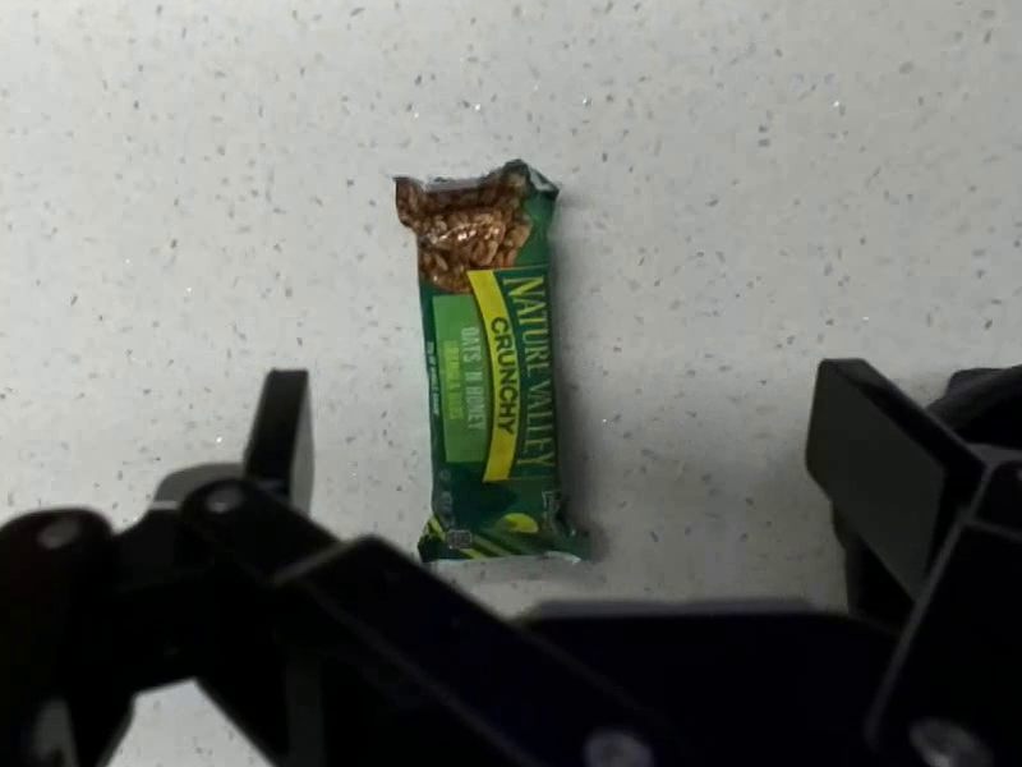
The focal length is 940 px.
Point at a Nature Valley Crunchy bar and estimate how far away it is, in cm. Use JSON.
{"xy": [477, 219], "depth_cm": 28.5}
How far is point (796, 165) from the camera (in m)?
0.294
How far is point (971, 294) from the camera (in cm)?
29.5
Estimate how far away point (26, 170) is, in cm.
31.1
